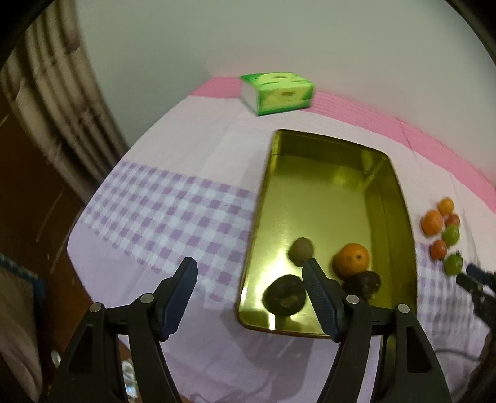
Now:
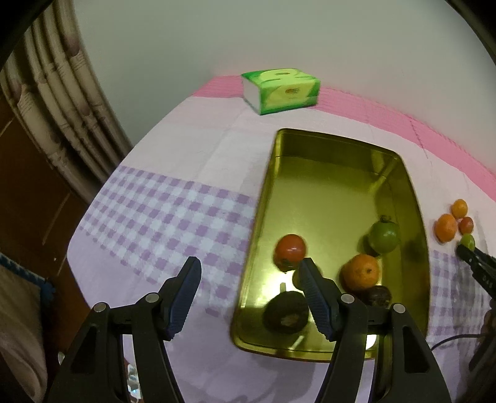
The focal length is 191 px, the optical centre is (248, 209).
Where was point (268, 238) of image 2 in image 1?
[266, 228]
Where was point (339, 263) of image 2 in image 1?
[331, 252]
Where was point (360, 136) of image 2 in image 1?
[352, 137]
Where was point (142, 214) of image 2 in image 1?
[144, 207]
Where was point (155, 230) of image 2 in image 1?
[158, 222]
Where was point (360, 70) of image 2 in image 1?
[354, 75]
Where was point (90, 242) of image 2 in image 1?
[92, 234]
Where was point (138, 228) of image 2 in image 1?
[141, 220]
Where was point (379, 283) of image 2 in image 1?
[369, 268]
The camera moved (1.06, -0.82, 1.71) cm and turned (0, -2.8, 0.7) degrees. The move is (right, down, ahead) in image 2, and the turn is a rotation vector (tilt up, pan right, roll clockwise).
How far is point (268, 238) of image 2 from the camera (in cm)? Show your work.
Match in image 1: (266, 228)
Lens distortion: small
Corrected for the turn = (266, 228) rotated by (0, 2.8, -0.7) degrees = (276, 228)
Parallax in y = 228 - 238 = -10 px
Pixels from centre = 228 - 209 = 19 px
Depth = (focal length * move down - pixels from centre * move ahead) / parallax = (191 * (-0.82) - 19 * 1.71) / (-10) = (-156.62 - 32.49) / (-10) = -189.11 / (-10) = 18.9 cm
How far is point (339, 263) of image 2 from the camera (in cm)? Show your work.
Match in image 1: (331, 252)
Lens distortion: too large to triangulate
Estimated depth ≈ 17.3 cm
